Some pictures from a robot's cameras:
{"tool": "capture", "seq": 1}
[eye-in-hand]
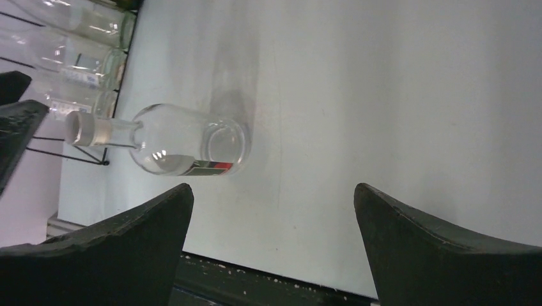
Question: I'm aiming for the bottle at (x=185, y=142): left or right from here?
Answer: Left

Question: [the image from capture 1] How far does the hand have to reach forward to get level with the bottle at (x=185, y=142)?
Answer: ~0.143 m

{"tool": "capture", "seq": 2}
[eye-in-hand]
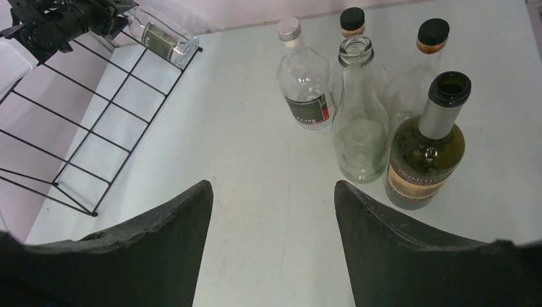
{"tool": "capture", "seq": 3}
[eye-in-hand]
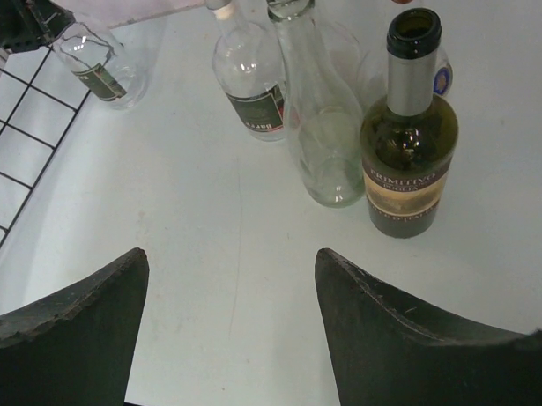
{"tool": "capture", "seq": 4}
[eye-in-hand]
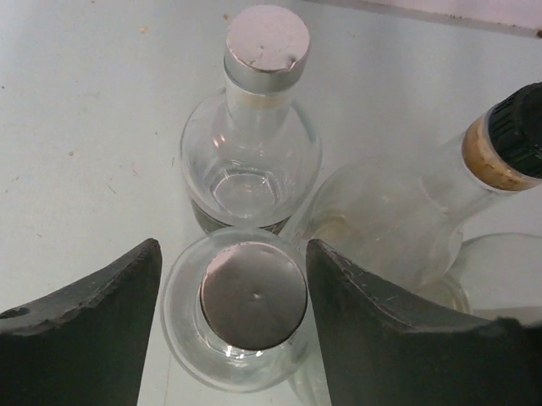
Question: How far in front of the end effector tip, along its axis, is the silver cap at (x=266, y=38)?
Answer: ~0.052 m

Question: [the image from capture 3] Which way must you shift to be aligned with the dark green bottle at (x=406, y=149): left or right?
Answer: Right

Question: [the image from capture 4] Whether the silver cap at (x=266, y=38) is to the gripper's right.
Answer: Yep

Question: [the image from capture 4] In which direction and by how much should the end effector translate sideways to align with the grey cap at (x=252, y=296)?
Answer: Right: 0.006 m

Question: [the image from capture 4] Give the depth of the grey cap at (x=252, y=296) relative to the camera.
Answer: ~0.106 m

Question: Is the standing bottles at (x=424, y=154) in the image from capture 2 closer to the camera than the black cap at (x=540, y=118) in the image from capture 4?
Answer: Nope

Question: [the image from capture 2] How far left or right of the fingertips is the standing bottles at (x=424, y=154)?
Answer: Right: 0.161 m

